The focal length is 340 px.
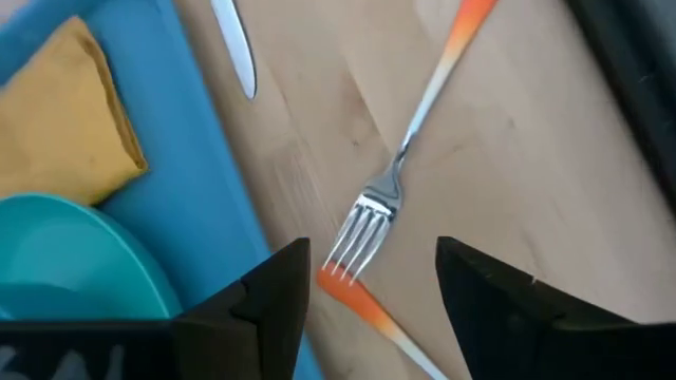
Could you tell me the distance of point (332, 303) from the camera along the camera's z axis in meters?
0.220

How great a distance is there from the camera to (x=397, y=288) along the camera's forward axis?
20.7cm

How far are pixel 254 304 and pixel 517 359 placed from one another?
0.170 feet

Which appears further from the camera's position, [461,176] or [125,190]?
[125,190]

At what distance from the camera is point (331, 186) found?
0.703ft

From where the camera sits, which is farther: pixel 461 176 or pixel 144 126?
pixel 144 126

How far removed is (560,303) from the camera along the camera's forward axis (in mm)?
64

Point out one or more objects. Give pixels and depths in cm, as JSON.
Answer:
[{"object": "orange-handled metal fork", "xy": [383, 190], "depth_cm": 20.4}]

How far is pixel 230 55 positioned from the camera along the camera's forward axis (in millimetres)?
226

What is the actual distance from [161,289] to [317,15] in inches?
7.79

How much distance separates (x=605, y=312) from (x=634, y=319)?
15.5cm

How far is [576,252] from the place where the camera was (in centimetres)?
17.7

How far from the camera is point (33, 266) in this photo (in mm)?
289

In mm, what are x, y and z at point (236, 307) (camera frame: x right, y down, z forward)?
(-19, 21, 62)

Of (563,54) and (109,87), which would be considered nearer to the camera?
(563,54)

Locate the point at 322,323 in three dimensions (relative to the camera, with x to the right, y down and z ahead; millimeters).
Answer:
(-11, 86, 223)

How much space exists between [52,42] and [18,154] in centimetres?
9.9

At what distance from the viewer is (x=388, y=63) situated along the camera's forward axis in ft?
0.650
